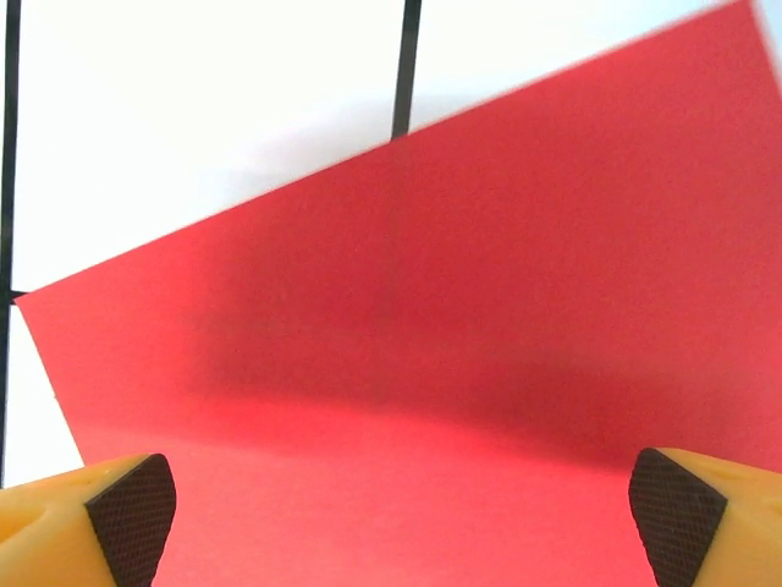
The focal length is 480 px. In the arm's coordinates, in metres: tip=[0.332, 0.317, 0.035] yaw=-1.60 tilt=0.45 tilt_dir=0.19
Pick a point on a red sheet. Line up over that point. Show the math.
Red sheet: pixel (464, 307)
Going straight down, the gripper lands at: (410, 437)
Offset right in the picture ≈ 0.014 m
Offset up in the picture ≈ 0.031 m
Picture right, in the arm's axes = (cos(yaw), sin(yaw)) = (cos(-1.60), sin(-1.60)) = (-0.029, -1.000)
Picture up, in the arm's axes = (-sin(yaw), cos(yaw)) = (1.000, -0.029)
Move = offset right × picture right + offset up × picture up = 0.014 × (-0.029, -1.000) + 0.031 × (1.000, -0.029) = (0.031, -0.015) m
Goal = tip + move = (0.332, 0.317) + (0.031, -0.015) = (0.363, 0.302) m
Distance to move = √(0.031² + (-0.015)²) = 0.034 m
Lined up before moving (within 0.02 m)? 0.034 ≥ 0.02, so no
